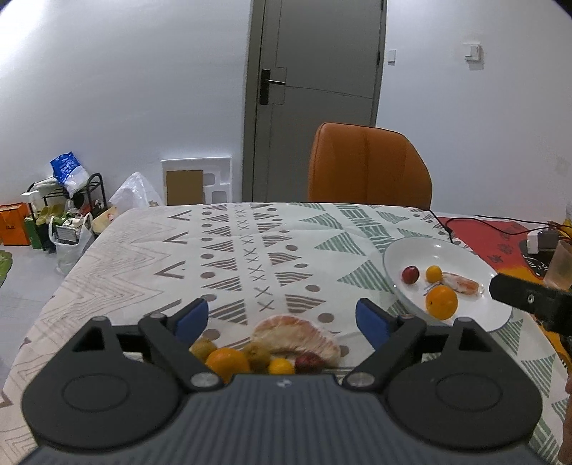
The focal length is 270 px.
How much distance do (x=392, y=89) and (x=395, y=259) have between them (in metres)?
1.524

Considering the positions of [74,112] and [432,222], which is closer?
[432,222]

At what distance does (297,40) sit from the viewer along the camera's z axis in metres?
1.305

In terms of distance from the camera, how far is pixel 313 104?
1535 millimetres

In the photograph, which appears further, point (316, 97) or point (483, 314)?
point (316, 97)

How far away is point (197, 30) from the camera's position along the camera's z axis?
1.166 metres

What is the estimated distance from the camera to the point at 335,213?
52.5 cm

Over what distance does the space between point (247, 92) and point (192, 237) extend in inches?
53.28

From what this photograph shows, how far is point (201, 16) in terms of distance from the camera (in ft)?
3.681

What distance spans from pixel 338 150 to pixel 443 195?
0.708 metres

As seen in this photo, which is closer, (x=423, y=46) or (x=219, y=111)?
(x=423, y=46)

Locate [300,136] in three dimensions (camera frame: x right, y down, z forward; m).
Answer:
(0.111, -0.661, 1.625)

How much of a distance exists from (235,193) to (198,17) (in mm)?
1211

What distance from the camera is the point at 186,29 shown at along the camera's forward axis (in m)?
1.147

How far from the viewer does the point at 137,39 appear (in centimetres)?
110.1

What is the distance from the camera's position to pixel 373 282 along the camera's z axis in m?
0.343

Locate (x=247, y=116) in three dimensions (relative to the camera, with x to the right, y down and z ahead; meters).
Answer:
(-0.224, -0.752, 1.510)

